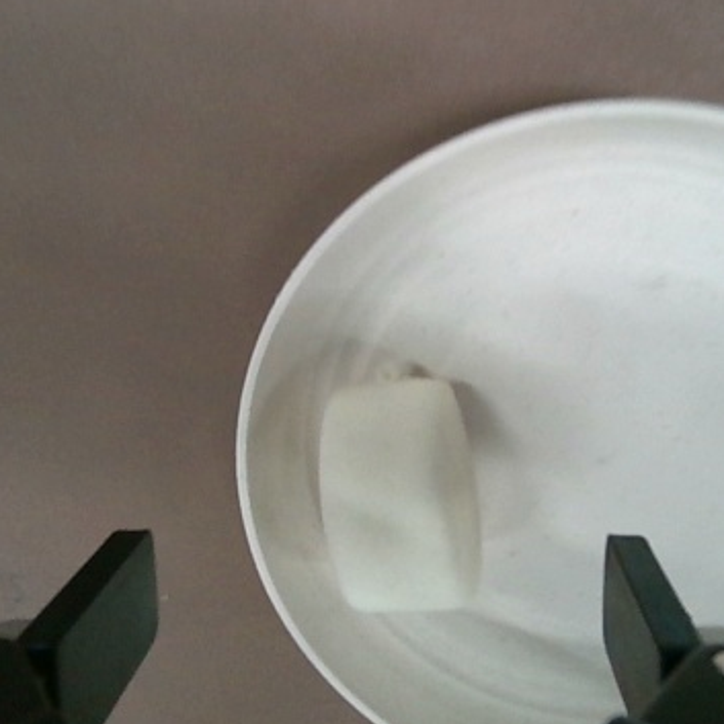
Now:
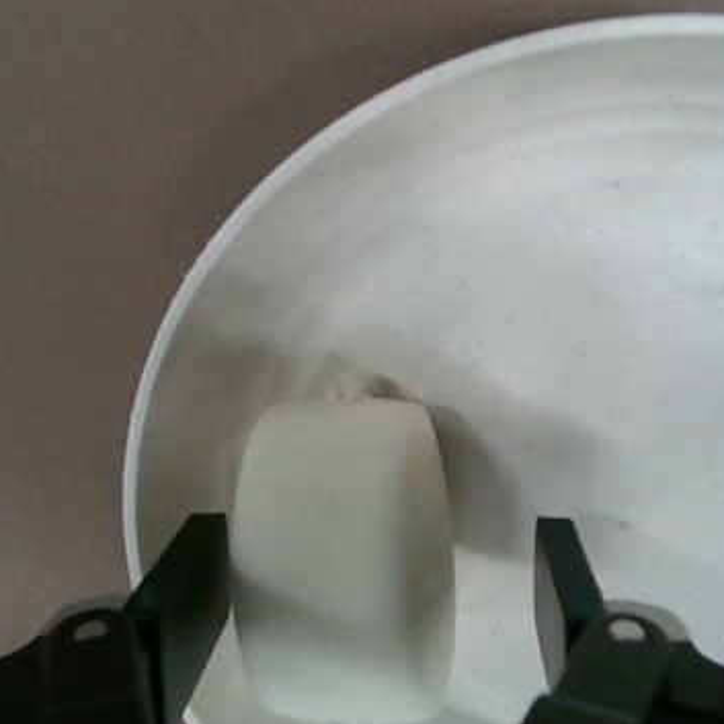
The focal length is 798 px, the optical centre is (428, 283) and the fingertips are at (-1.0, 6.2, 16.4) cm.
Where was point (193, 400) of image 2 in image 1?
[282, 388]
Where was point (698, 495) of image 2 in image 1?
[653, 435]
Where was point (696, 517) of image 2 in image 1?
[653, 453]
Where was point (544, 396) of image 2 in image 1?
[534, 369]
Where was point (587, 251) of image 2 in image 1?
[558, 261]
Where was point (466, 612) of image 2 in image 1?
[489, 535]
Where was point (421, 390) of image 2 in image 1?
[445, 370]
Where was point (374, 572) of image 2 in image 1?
[420, 497]
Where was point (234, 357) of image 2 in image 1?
[309, 355]
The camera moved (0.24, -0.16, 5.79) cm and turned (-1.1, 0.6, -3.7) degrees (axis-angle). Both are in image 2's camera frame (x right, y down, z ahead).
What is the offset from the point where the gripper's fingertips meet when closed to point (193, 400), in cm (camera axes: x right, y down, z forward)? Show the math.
Match in image 1: (282, 388)
Lens distortion: small
Corrected for the turn = (282, 388) rotated by (1.1, -0.6, 3.7) degrees = (268, 363)
Parallax in x = 268 - 193 = 75 px
Pixels from centre = 268 - 428 = -160 px
Depth = (focal length * move right - pixels from centre * move ahead) / parallax = (798 * 0.24 - (-160) * 5.79) / 75 = (191.52 - (-926.4)) / 75 = 1117.92 / 75 = 14.9 cm
Right of the camera = (x - centre x) * depth / focal length = (193 - 428) * 14.9 / 798 = -4.4 cm
Down from the camera = (y - centre y) * depth / focal length = (400 - 283) * 14.9 / 798 = 2.2 cm
From the fingertips = (right, down, depth) - fingertips = (-4.4, 2.2, 14.9) - (-1.0, 6.2, 16.4) = (-3.4, -4.0, -1.5) cm
Between the fingers? no
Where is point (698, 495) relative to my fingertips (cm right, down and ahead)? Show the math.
Match in image 1: (653, 435)
Lens distortion: small
Corrected for the turn = (653, 435) rotated by (1.1, -0.6, 3.7) degrees = (634, 433)
Parallax in x = 634 - 698 = -64 px
Pixels from centre = 634 - 428 = 206 px
Depth = (focal length * move right - pixels from centre * move ahead) / parallax = (798 * 0.24 - 206 * 5.79) / (-64) = (191.52 - 1192.74) / (-64) = -1001.22 / (-64) = 15.6 cm
Right of the camera = (x - centre x) * depth / focal length = (698 - 428) * 15.6 / 798 = 5.3 cm
Down from the camera = (y - centre y) * depth / focal length = (495 - 283) * 15.6 / 798 = 4.1 cm
From the fingertips = (right, down, depth) - fingertips = (5.3, 4.1, 15.6) - (-1.0, 6.2, 16.4) = (6.3, -2.1, -0.8) cm
Between the fingers? no
